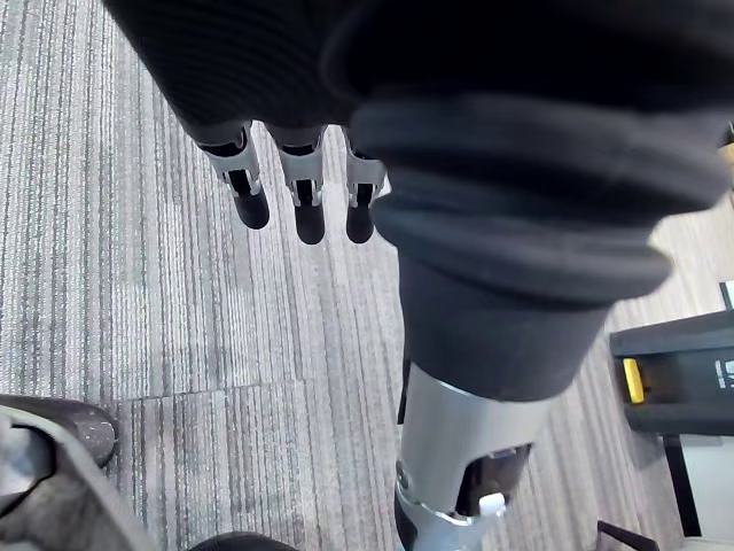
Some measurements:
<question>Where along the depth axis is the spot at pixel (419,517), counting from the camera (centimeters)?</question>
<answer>7.7</answer>
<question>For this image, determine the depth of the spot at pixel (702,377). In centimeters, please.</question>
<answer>89.1</answer>
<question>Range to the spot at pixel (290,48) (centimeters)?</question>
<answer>5.3</answer>
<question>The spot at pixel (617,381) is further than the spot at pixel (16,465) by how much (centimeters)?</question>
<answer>63.2</answer>
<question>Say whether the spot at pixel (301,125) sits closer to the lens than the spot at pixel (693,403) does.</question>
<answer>Yes.</answer>
